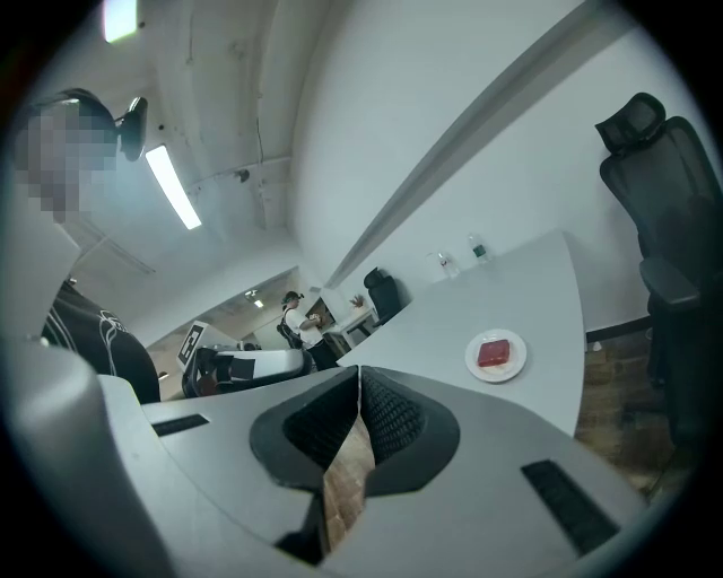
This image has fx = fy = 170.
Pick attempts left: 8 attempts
<question>Next: the spot at pixel <346, 163> or the spot at pixel <447, 219>, which is closer to the camera? Tell me briefly.</question>
<answer>The spot at pixel <447, 219>.</answer>
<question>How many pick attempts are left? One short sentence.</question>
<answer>There are 8 attempts left.</answer>
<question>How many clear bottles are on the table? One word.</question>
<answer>Two</answer>
<question>Which object has the greater depth, the plate seen at <480, 367> or the spot at pixel <364, 210>? Answer in a sentence.</question>
<answer>That would be the spot at pixel <364, 210>.</answer>
<question>How far is the plate seen at <480, 367> located from the spot at pixel <364, 210>? Tell me briefly.</question>
<answer>~138.5 centimetres</answer>
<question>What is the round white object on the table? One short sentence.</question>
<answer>It is a plate.</answer>
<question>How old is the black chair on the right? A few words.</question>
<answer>Can't tell from the photo.</answer>
